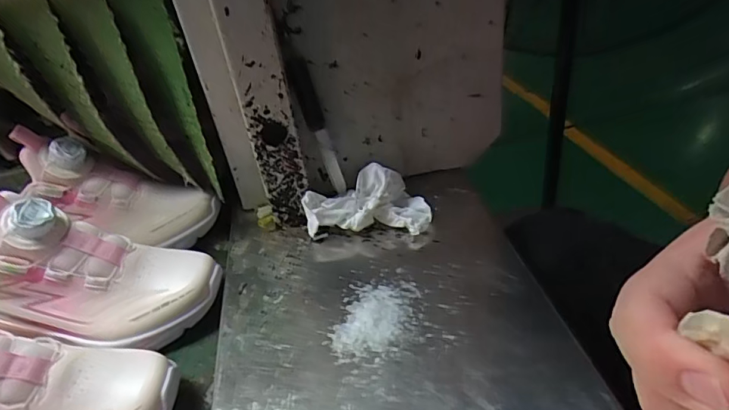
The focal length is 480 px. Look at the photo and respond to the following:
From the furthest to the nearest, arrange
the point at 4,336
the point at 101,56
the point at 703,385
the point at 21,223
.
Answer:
the point at 101,56
the point at 21,223
the point at 4,336
the point at 703,385

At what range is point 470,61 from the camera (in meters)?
0.432

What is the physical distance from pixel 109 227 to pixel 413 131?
30.5 centimetres

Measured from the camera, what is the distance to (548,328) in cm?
32.0

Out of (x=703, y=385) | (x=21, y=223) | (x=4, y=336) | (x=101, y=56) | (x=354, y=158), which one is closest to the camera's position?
(x=703, y=385)

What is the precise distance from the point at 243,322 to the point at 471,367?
0.170 m

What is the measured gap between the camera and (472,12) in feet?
1.390

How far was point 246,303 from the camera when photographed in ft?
1.234

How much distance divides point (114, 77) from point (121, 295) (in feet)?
0.594

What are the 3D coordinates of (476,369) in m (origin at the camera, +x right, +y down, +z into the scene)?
(0.070, 0.103, 0.299)

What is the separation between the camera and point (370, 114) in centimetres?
44.0

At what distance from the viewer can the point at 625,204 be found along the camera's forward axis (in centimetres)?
161.0

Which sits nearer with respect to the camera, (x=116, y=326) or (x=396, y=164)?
(x=116, y=326)

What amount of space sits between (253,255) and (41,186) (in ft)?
0.678

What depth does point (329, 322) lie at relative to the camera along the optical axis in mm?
347

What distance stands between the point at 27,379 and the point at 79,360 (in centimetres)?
2.9

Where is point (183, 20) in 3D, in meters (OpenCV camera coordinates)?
(-0.142, -0.145, 0.376)

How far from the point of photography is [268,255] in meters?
0.421

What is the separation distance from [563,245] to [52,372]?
0.399 meters

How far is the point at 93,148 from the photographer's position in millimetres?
460

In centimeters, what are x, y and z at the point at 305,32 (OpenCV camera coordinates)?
(-4.9, -14.3, 39.6)

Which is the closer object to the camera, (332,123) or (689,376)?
(689,376)

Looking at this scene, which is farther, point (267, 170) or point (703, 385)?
point (267, 170)
